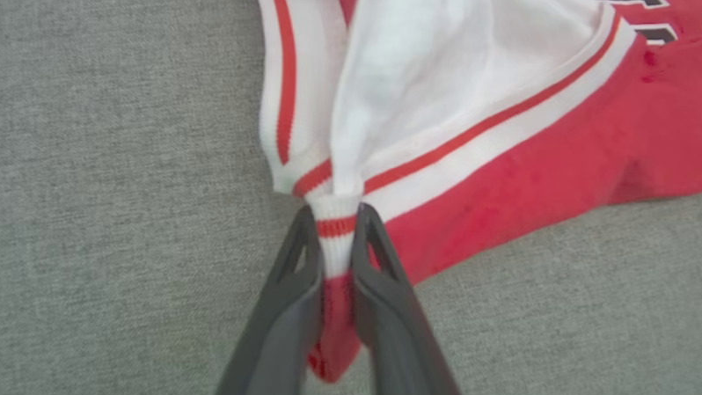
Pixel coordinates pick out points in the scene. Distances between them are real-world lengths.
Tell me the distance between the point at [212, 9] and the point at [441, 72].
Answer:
about 8.8 cm
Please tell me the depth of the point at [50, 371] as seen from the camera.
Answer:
about 12.0 cm
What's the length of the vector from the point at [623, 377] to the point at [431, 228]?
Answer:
about 9.5 cm
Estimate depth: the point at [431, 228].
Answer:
about 13.1 cm
